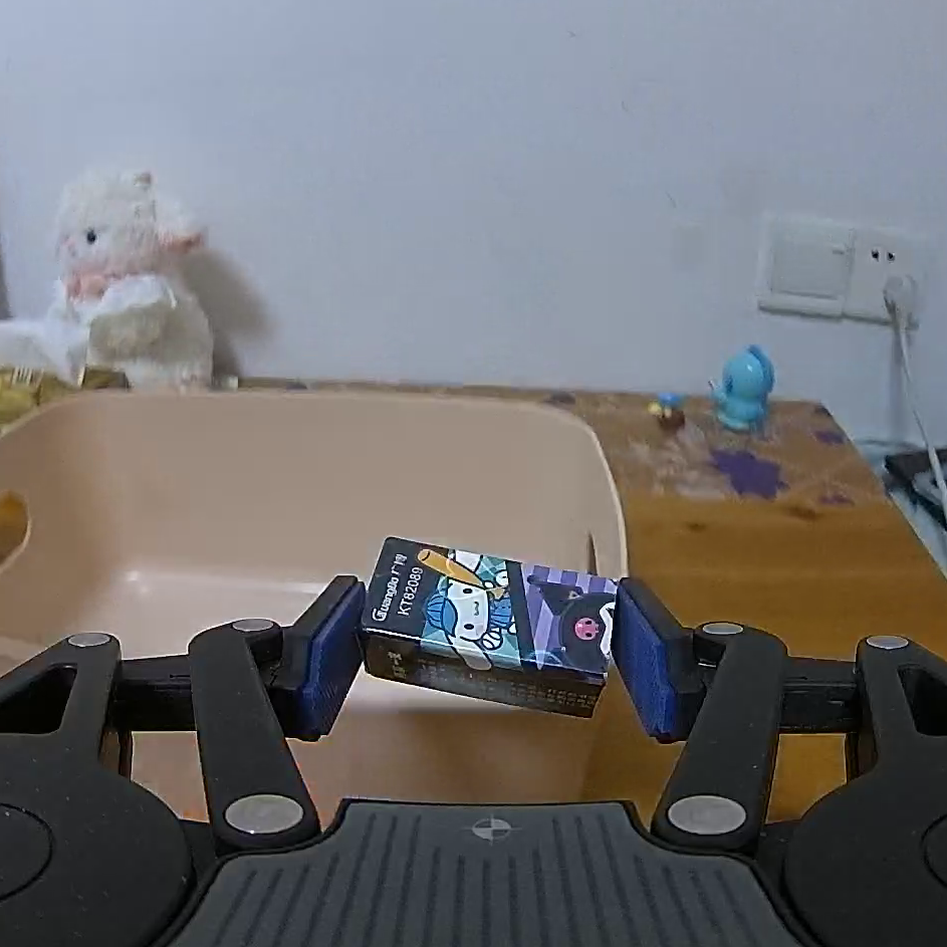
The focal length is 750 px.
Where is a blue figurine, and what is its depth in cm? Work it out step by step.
Location: (743, 391)
Edge pixels: (732, 429), (752, 345)
Span in pixels = √((752 - 732)² + (429 - 345)²) = 86 px
Physical span ≈ 7.1 cm
Distance = focal length × physical span / span in pixels = 750 × 7.1 / 86 = 61.9 cm
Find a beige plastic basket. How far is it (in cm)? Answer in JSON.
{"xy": [174, 517], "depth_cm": 37.6}
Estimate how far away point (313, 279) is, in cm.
64.2
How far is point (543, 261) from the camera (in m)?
0.62
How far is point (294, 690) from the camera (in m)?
0.09
